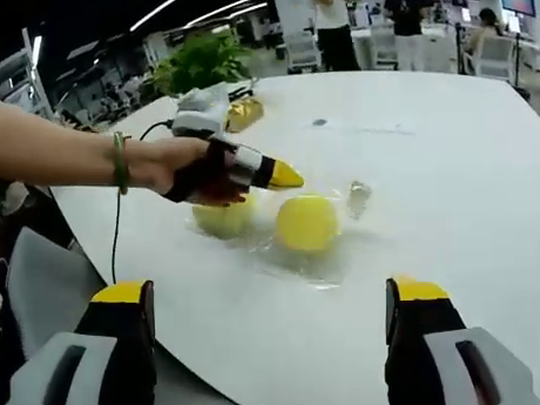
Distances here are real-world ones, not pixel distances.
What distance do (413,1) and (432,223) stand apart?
2.827 m

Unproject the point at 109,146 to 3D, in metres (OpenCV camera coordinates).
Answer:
(-0.178, -0.058, 0.228)

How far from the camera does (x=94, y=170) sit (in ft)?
0.726

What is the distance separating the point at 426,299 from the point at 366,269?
0.719ft

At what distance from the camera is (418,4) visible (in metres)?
1.640

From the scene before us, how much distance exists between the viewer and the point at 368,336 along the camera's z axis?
0.711 ft

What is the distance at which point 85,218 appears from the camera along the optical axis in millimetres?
559

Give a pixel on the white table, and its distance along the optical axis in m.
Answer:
[456,191], 0.317 m

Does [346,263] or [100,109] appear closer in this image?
[346,263]

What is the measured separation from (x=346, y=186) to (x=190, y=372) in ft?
1.192

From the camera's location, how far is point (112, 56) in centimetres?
409.0

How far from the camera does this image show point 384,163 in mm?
424

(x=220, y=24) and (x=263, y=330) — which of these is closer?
(x=263, y=330)

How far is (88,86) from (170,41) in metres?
2.203

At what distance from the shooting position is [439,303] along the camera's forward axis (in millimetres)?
69

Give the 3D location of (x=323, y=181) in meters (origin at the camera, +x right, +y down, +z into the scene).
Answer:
(0.095, -0.037, 0.433)

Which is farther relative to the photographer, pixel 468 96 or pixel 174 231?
pixel 468 96

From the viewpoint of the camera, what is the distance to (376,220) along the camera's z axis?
333mm
